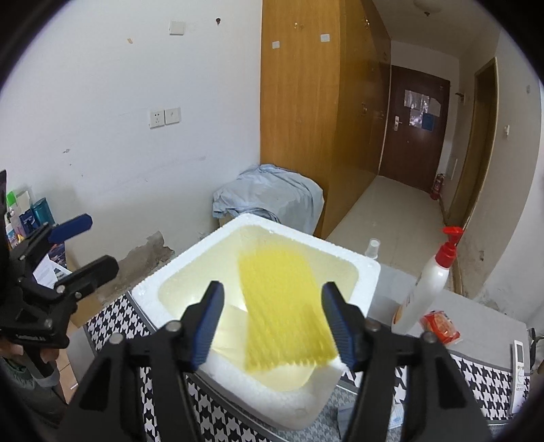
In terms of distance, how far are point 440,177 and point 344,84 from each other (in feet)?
8.699

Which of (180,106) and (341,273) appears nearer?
(341,273)

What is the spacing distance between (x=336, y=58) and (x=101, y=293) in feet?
6.266

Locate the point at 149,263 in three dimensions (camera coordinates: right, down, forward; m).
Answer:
(-0.726, 0.188, 1.070)

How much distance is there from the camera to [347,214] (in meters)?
2.096

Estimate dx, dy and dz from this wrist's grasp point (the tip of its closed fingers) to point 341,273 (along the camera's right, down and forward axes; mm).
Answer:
(70, 7, 75)

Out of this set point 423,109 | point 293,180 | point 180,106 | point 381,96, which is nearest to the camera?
point 180,106

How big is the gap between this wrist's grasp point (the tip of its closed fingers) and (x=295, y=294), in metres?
0.035

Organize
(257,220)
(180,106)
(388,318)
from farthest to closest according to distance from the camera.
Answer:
1. (180,106)
2. (388,318)
3. (257,220)

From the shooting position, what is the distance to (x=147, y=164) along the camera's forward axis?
868 mm

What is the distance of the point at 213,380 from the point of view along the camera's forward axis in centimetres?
10.2

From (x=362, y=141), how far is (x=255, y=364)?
208.9cm

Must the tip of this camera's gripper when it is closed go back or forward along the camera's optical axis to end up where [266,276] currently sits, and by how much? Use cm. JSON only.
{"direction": "forward", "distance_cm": 4.5}

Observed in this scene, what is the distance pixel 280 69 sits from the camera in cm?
108.7

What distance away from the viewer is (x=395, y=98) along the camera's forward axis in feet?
7.952

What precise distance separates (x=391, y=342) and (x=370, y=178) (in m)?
3.132

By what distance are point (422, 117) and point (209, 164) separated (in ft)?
10.866

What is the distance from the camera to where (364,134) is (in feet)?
5.700

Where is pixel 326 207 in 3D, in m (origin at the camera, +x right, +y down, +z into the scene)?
(0.395, -0.171, 1.468)

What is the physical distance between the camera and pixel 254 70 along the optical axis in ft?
3.672

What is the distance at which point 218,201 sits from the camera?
1.264m

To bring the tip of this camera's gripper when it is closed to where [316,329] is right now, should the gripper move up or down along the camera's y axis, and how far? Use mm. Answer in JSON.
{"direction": "down", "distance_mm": 31}

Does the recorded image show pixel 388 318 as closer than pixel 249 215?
No

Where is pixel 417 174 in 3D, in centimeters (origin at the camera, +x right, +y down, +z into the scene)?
(246.3, -96.6, 280.8)

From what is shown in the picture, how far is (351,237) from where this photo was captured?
5.823ft

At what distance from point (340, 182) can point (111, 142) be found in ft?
5.027

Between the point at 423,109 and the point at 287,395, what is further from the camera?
the point at 423,109
